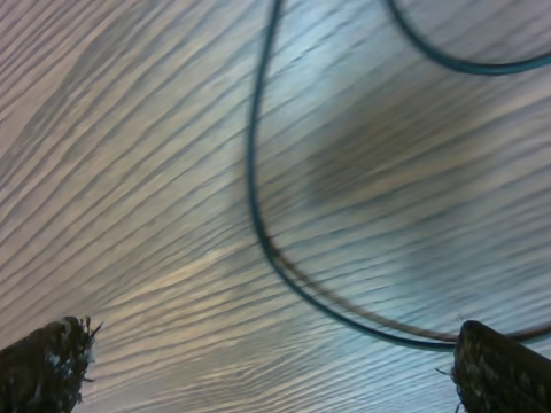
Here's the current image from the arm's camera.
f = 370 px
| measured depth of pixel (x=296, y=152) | 6.8 inches |
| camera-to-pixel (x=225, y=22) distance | 6.4 inches |
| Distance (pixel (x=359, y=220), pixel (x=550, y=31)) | 4.1 inches |
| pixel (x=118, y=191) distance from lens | 7.9 inches |
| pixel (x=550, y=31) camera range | 5.4 inches |
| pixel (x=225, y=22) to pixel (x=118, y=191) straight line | 4.1 inches |
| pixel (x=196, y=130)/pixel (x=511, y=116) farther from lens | Pixel (x=196, y=130) |
